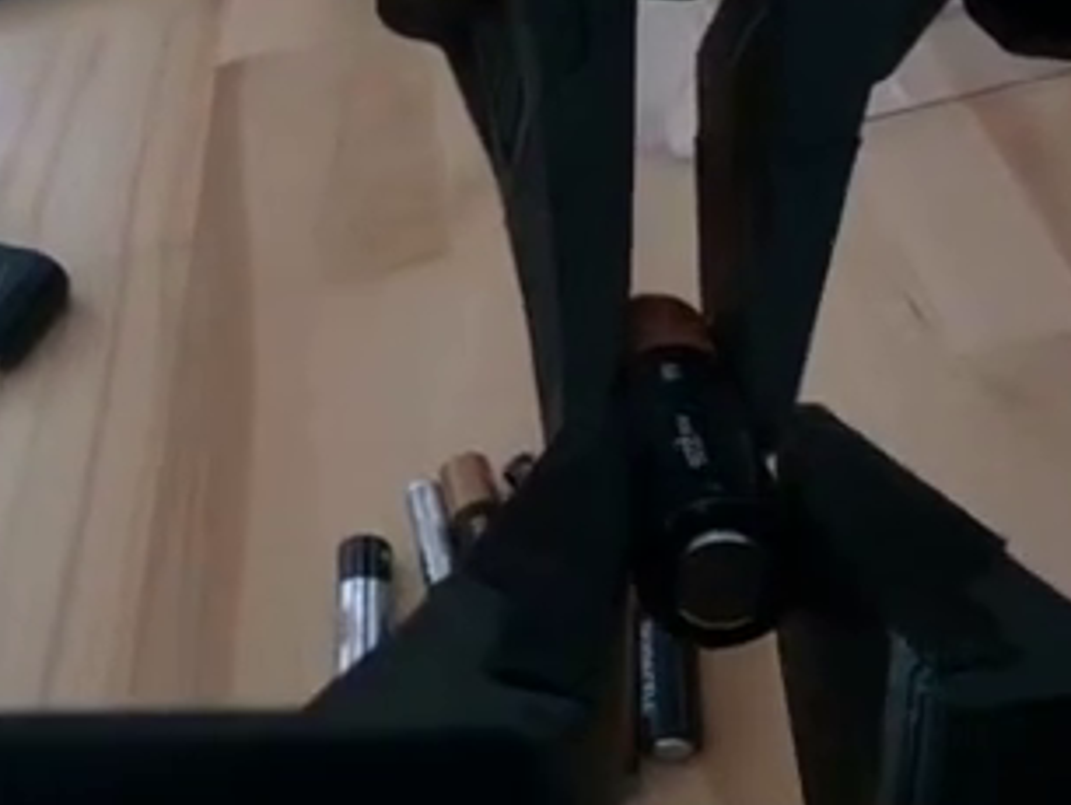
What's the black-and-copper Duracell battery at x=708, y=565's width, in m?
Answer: 0.010
